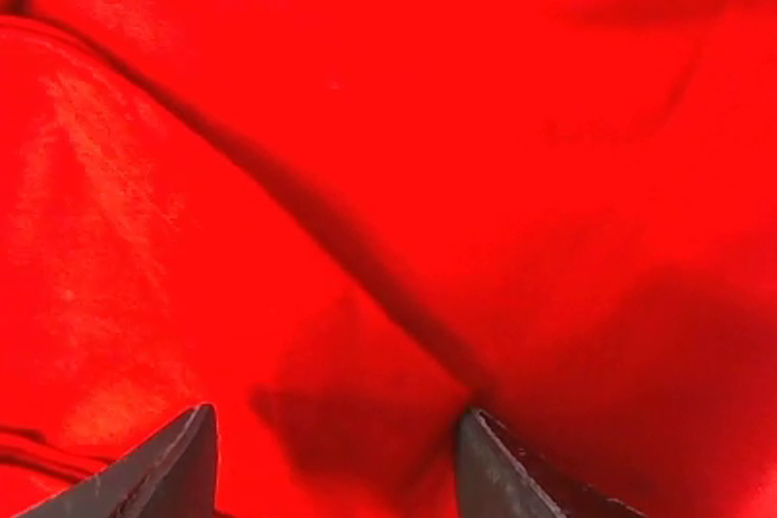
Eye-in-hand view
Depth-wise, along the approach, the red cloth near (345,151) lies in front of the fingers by 1.3 in.
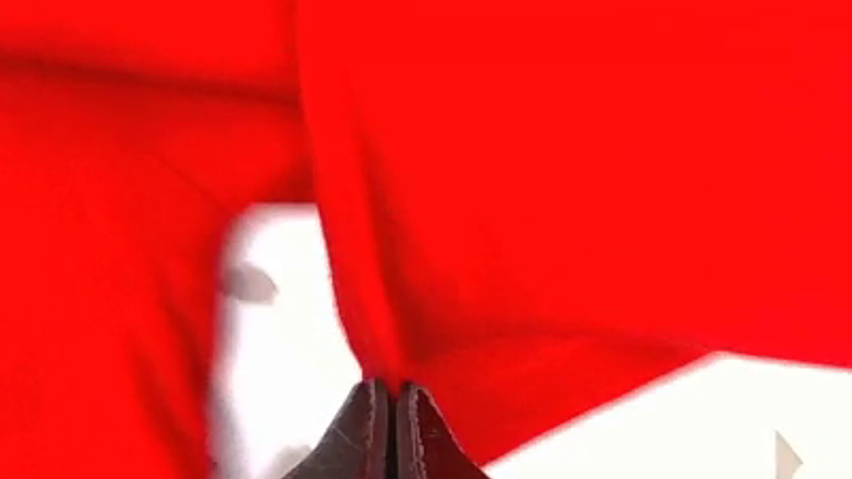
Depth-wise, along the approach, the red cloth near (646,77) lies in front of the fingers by 1.5 in.
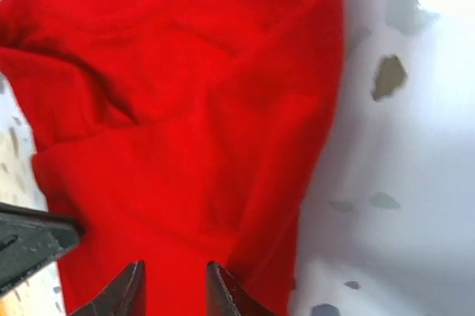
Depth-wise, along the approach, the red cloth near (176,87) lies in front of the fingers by 2.7 in.
